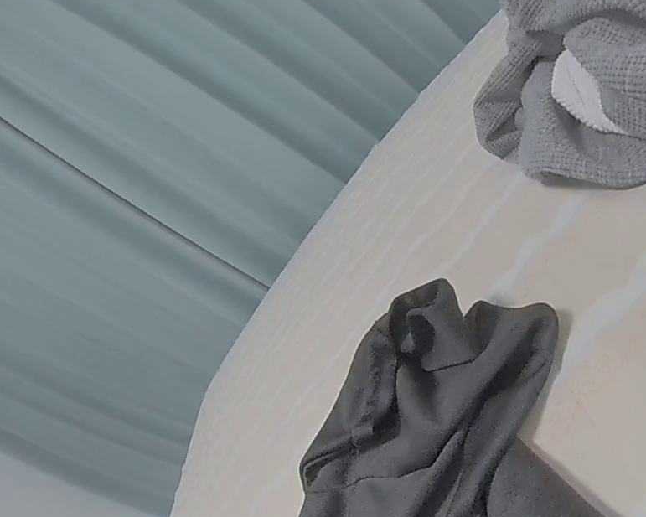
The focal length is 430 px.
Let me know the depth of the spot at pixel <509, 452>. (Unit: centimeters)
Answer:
It's 13.5 cm away.
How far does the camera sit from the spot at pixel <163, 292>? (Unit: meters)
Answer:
The spot at pixel <163, 292> sits about 1.628 m away.
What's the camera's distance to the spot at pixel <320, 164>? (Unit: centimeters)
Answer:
Looks like 141.1 cm.
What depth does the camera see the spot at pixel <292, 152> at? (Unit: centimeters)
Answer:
Roughly 140.7 cm from the viewpoint.
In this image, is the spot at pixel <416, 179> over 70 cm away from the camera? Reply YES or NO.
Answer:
NO.
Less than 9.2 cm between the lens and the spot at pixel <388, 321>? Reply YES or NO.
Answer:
NO.
